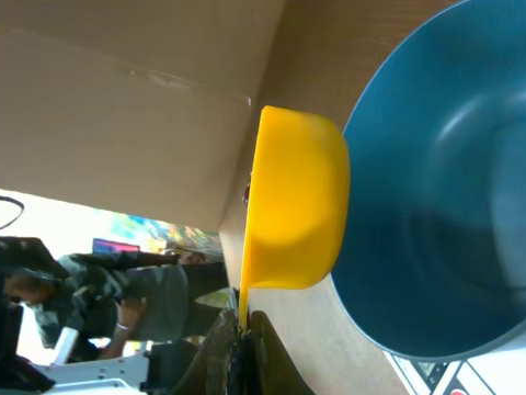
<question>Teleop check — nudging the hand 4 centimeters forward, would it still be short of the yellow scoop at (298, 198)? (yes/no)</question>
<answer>no</answer>
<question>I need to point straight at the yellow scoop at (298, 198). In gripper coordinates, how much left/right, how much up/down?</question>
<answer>right 15 millimeters, up 28 millimeters</answer>
